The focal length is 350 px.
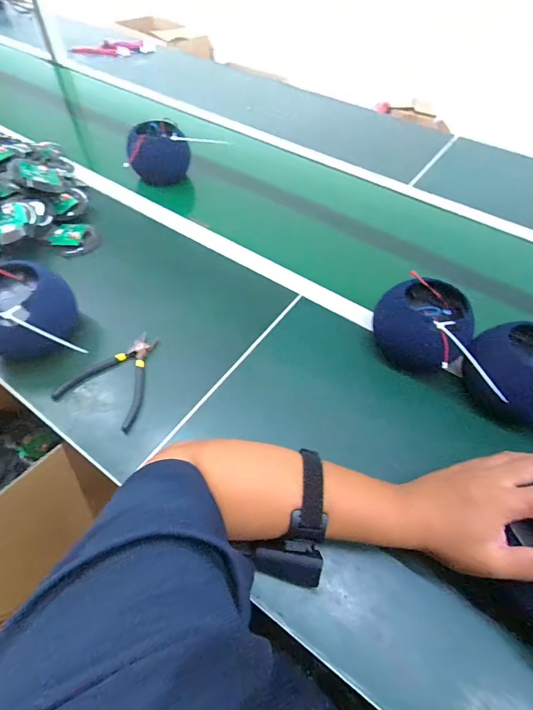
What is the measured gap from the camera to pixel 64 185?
677mm

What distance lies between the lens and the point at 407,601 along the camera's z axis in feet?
1.201

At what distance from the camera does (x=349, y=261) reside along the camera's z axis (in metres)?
0.958

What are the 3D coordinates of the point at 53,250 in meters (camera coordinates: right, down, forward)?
(-0.384, -0.189, 0.638)

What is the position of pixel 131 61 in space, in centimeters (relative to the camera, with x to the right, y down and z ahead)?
(-54.1, -117.6, 141.6)

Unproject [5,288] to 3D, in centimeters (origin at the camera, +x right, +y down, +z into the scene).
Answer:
(-36.2, -9.2, 48.9)

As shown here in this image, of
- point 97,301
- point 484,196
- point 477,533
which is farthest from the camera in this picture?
point 484,196

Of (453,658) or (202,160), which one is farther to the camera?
(202,160)

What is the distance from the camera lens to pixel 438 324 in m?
0.465

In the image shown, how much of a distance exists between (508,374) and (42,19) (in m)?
1.662

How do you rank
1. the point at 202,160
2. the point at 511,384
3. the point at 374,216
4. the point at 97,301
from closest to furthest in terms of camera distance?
the point at 511,384
the point at 97,301
the point at 374,216
the point at 202,160

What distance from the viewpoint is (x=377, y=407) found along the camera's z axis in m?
0.566

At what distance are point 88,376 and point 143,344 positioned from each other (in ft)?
0.282

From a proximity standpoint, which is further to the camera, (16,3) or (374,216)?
(16,3)

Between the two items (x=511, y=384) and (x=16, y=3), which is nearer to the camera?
(x=511, y=384)

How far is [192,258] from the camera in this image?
2.248ft

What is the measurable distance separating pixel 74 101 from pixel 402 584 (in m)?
1.781

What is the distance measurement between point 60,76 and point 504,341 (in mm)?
1662

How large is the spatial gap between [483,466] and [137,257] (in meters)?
0.640

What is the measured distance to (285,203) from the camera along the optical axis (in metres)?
0.996

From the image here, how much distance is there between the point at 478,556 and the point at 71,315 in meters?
0.573

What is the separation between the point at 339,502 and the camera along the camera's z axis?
370mm

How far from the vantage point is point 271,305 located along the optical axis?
61.4cm
